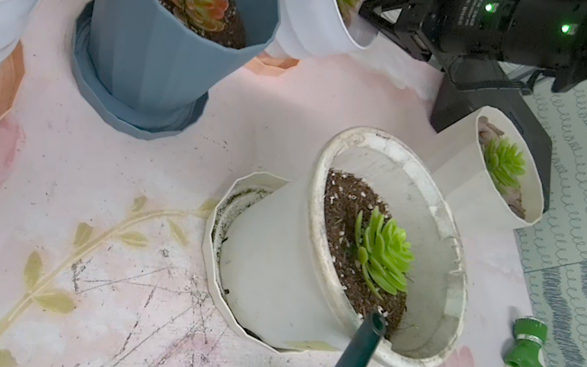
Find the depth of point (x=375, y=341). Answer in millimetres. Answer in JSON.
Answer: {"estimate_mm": 253}
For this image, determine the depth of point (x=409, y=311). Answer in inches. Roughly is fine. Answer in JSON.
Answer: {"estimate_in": 15}
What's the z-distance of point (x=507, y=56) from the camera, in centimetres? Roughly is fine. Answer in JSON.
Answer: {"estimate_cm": 41}
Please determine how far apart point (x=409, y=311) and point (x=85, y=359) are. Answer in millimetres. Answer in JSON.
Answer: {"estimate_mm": 261}
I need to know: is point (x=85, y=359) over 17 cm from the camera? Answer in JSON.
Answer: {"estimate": true}
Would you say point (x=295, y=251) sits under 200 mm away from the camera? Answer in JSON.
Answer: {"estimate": false}
